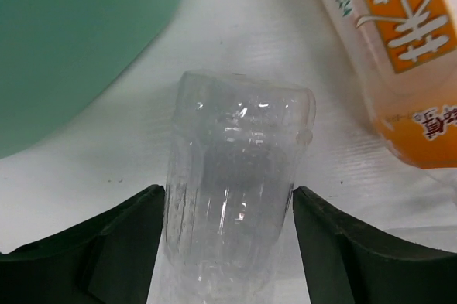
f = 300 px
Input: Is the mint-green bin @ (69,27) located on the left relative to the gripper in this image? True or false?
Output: true
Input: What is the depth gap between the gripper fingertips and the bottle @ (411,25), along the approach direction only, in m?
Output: 0.015 metres
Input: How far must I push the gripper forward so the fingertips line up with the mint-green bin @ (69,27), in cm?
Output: 7.4 centimetres
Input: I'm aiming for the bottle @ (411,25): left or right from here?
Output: right
